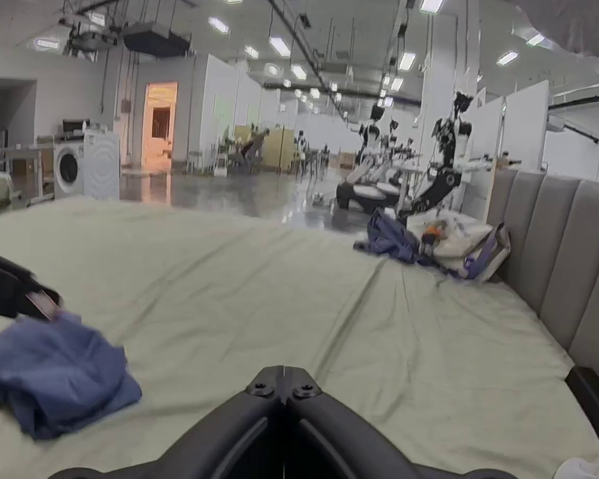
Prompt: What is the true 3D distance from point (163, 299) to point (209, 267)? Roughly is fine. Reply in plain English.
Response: Roughly 181 millimetres.

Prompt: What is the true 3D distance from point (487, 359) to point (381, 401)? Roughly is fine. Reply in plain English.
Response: Roughly 241 millimetres.

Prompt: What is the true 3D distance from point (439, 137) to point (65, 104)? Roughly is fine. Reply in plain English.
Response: Roughly 7767 millimetres.

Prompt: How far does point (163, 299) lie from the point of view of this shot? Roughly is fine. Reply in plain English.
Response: Roughly 518 millimetres from the viewpoint.

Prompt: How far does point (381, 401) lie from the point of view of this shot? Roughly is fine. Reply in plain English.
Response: Roughly 346 millimetres from the viewpoint.

